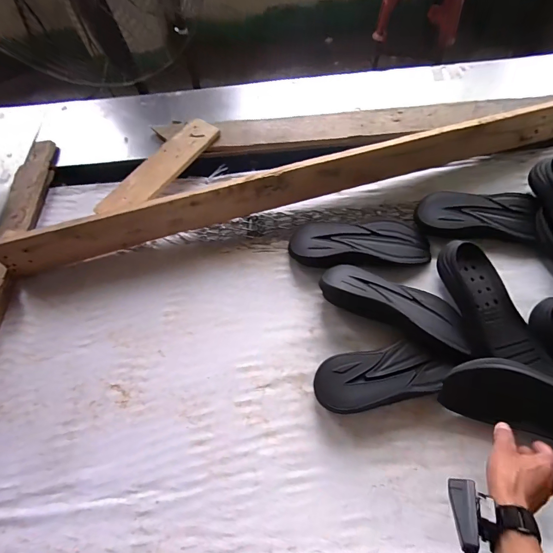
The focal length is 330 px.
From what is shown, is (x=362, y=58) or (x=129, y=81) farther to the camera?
(x=362, y=58)

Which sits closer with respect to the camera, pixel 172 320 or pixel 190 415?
pixel 190 415

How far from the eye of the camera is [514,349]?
1.937 ft

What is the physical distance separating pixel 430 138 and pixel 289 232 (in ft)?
1.138

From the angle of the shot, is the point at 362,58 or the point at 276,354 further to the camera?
the point at 362,58

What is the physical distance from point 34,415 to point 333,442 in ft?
1.735

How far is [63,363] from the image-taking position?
619 mm

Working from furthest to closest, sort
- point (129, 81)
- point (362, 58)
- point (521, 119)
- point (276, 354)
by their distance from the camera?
point (362, 58)
point (129, 81)
point (521, 119)
point (276, 354)

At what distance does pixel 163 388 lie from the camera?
61.5 cm

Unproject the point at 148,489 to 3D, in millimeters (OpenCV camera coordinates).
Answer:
(-207, 345, 540)

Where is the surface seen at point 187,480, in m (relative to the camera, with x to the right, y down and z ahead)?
(-0.146, 0.333, 0.544)

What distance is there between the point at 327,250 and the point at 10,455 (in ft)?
2.193

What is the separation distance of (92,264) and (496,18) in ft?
7.281

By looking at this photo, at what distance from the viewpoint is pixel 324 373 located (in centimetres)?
57.7

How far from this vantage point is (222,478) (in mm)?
543

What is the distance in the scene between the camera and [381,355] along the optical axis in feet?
1.902

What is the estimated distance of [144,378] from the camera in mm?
627

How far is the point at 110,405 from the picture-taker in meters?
0.596

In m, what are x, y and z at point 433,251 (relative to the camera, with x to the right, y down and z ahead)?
(0.334, -0.052, 0.706)

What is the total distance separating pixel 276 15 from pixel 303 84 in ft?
3.479

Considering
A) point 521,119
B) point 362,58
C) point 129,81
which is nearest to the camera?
point 521,119

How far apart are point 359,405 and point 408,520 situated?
177mm

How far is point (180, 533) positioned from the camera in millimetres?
508
